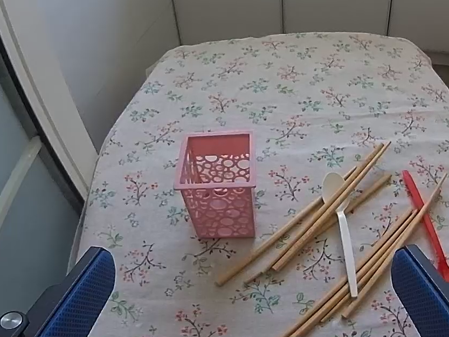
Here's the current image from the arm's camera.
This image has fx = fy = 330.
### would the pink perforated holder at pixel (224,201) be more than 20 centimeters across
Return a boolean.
false

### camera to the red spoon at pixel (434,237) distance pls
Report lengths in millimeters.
I'd estimate 347 millimeters.

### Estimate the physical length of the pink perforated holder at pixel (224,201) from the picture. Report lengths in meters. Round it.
Around 0.12 meters long.

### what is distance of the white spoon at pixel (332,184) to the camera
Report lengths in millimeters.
I'd say 408 millimeters.

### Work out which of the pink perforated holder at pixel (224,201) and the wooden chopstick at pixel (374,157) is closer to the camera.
The pink perforated holder is closer to the camera.

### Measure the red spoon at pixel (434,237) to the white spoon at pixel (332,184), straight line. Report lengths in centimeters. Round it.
Close to 15 centimeters.

